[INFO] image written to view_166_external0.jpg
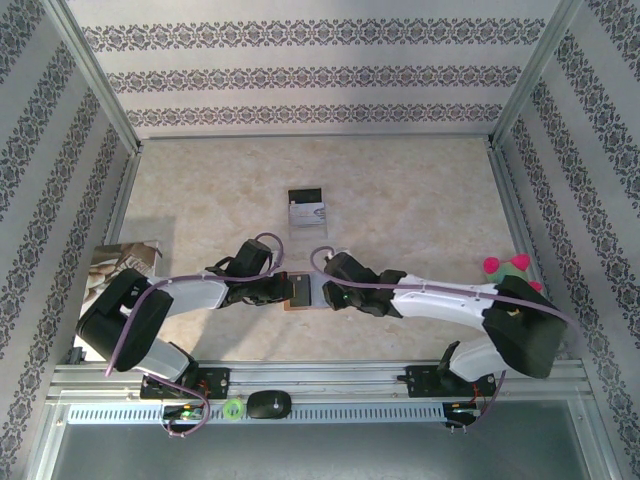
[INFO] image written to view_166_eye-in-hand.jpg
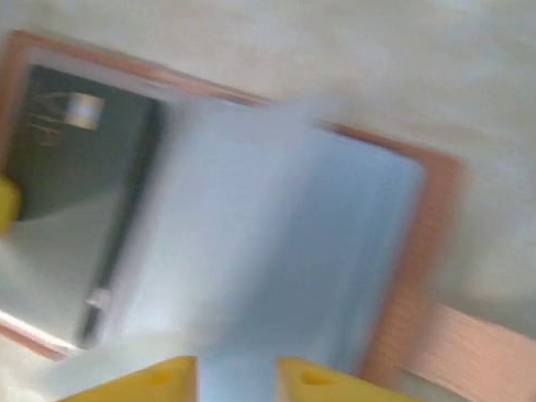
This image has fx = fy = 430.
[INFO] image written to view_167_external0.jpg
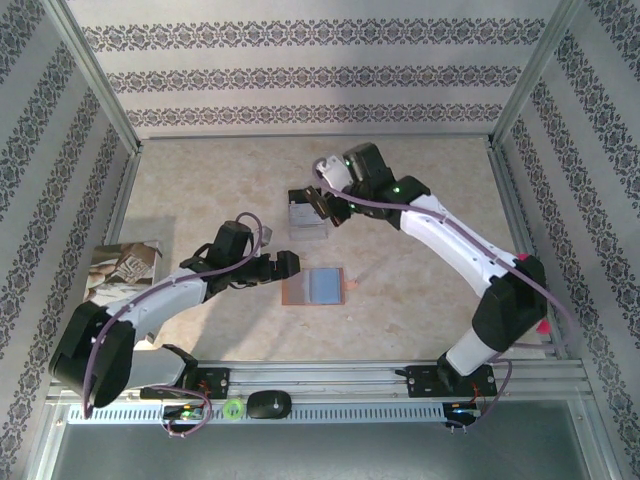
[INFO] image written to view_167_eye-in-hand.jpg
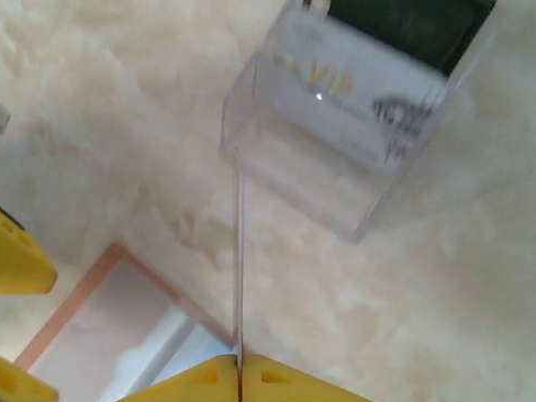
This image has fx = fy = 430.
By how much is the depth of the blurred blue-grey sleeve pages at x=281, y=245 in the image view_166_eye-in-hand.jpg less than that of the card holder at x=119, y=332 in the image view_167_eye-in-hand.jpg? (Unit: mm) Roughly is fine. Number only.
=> 137
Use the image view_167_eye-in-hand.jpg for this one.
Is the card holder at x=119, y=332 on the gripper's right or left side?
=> left
